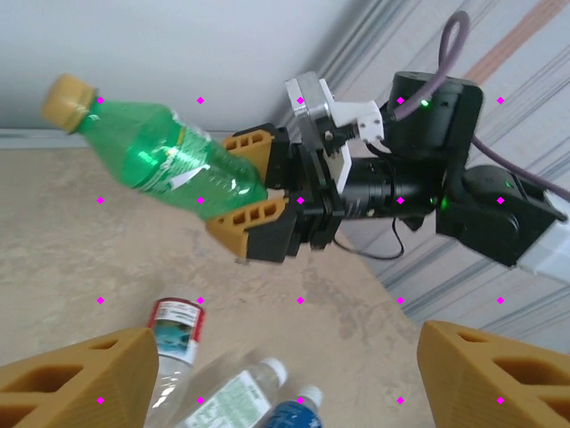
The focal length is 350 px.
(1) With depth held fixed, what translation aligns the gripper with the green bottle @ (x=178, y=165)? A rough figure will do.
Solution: To center the green bottle @ (x=178, y=165) on the tool axis, the gripper moves 7 centimetres left and 0 centimetres up.
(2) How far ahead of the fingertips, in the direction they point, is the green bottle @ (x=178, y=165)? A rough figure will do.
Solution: Along where the gripper points, the separation between its tips and the green bottle @ (x=178, y=165) is 15 centimetres.
